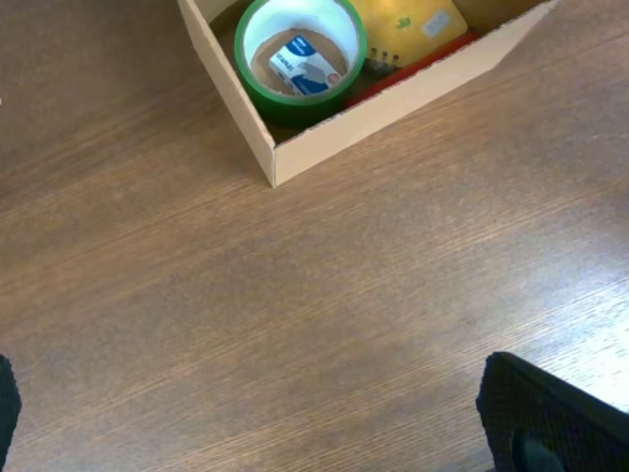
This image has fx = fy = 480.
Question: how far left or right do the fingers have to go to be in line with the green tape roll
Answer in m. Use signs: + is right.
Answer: 0.034

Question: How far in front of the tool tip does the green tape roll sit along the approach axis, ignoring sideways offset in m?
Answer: 0.310

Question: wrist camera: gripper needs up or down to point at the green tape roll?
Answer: up

